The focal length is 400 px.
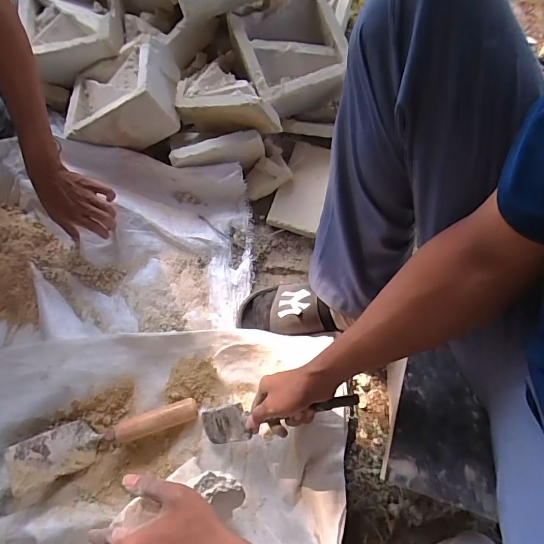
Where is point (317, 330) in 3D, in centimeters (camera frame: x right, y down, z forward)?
(7.3, 9.4, 63.8)

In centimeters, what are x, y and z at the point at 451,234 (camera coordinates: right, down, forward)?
(17.6, -3.7, 39.0)

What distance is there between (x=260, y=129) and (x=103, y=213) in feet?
1.077

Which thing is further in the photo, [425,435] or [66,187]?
[66,187]

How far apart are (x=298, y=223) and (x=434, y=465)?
1.470 ft

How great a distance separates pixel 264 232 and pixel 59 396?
0.442m

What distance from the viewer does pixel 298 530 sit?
0.555m

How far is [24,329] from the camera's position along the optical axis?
0.672m

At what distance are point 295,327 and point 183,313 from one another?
200 mm

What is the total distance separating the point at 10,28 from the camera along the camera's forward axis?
1.892 ft

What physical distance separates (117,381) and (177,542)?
32.4 cm

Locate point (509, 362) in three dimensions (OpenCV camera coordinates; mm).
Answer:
(252, 96, 423)

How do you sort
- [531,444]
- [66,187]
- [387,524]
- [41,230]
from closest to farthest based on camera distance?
1. [531,444]
2. [387,524]
3. [66,187]
4. [41,230]

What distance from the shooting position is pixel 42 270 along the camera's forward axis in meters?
0.717

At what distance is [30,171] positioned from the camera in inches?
25.45

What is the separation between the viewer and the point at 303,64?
2.526 feet

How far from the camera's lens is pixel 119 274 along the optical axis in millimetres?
723

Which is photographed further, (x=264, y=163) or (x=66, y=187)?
(x=264, y=163)

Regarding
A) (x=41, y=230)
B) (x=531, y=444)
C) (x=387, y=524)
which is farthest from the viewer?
(x=41, y=230)

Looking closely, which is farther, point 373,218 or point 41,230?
point 41,230

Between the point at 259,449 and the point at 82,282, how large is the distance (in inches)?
16.50

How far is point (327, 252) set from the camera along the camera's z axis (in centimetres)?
59.3

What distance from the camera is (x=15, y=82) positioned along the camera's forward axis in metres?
0.608
